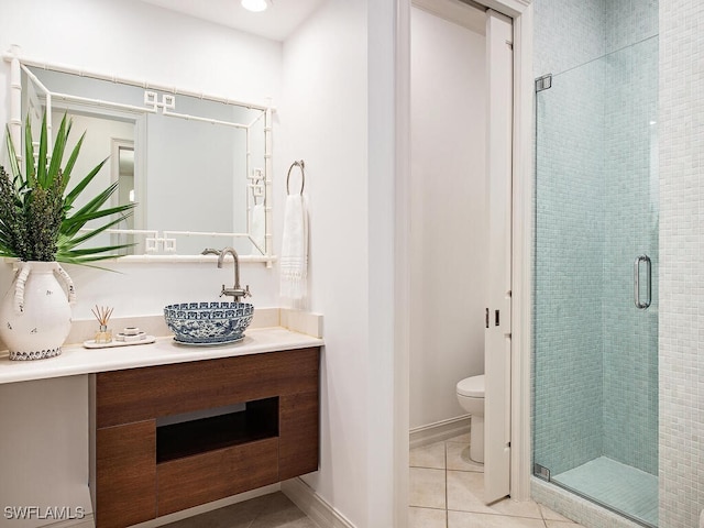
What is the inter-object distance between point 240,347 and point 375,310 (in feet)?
1.83

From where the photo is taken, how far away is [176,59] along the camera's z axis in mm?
2162

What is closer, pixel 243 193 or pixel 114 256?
pixel 114 256

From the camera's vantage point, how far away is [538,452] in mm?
2275

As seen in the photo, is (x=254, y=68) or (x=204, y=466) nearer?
(x=204, y=466)

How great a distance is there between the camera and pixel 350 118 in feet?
6.08

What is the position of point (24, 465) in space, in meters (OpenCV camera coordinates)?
(-1.25, 0.77, 1.80)

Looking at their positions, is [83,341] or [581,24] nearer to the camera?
[83,341]

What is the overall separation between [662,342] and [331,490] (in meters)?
1.47

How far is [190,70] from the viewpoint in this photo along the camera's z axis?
220 cm

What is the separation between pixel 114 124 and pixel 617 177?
233 centimetres

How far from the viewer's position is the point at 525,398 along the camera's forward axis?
2221 mm

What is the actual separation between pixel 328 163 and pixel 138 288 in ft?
3.28

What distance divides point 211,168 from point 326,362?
1059 mm

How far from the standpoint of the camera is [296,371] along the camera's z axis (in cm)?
199

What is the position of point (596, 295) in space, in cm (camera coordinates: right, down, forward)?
(123, 16, 236)

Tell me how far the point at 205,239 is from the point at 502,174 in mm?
1422

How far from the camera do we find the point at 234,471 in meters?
1.84

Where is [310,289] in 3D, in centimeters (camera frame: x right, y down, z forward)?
(-19, 12, 216)

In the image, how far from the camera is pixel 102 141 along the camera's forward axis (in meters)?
1.99

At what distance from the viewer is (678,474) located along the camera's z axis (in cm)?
180
